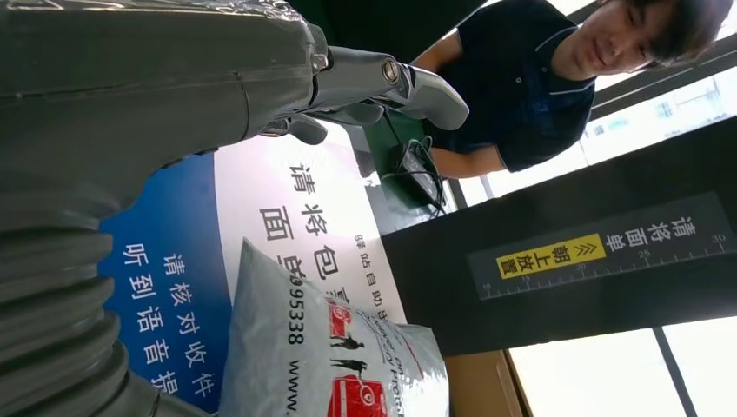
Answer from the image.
the spot at pixel [467, 29] distance from viewpoint:
1.084 meters
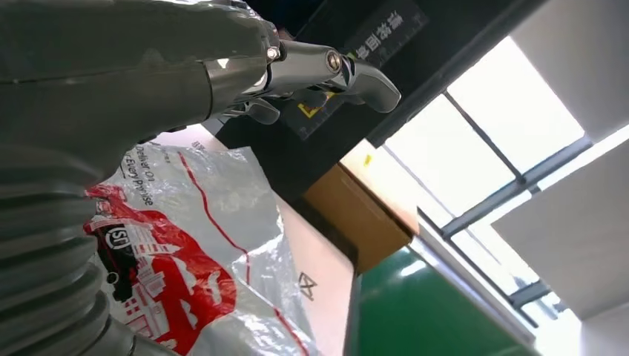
the spot at pixel [285, 111] distance from viewpoint:
0.410 meters
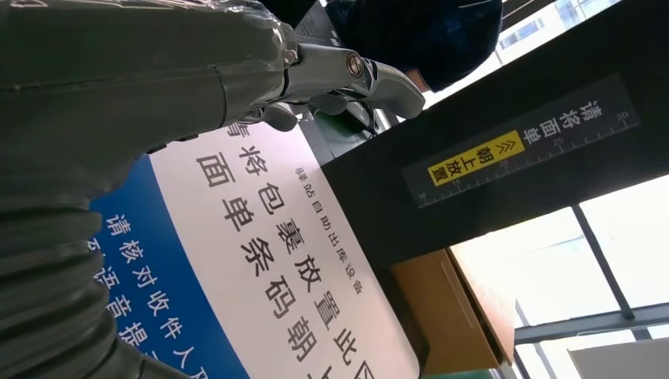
the spot at pixel [372, 20] distance from viewpoint:
1.054 meters
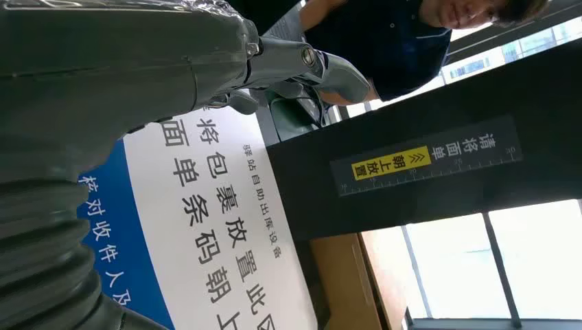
the spot at pixel [344, 40] distance from viewpoint:
1.081 meters
